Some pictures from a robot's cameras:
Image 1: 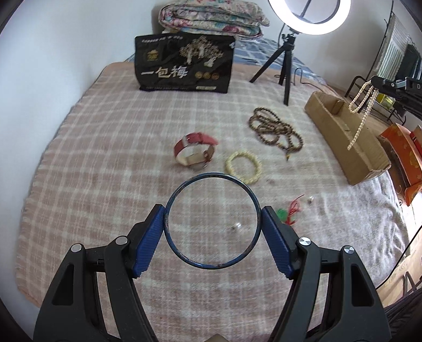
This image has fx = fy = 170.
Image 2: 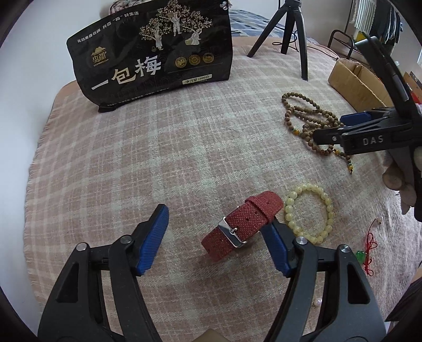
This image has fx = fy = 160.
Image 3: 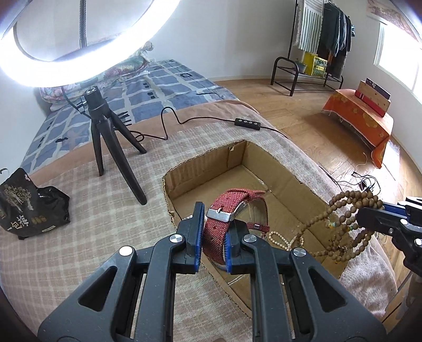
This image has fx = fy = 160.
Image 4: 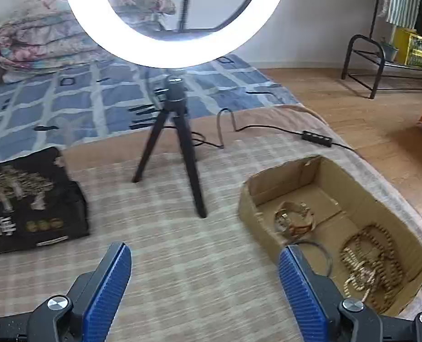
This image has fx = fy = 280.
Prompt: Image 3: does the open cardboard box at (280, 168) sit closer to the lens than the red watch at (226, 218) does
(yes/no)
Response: no

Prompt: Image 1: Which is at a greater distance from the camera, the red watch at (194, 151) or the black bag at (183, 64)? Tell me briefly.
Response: Looks like the black bag.

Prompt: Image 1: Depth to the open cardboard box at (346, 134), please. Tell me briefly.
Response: About 253 millimetres.

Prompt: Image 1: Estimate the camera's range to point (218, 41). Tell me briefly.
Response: Close to 285 millimetres.

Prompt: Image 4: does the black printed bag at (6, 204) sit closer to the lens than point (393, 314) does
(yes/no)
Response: no

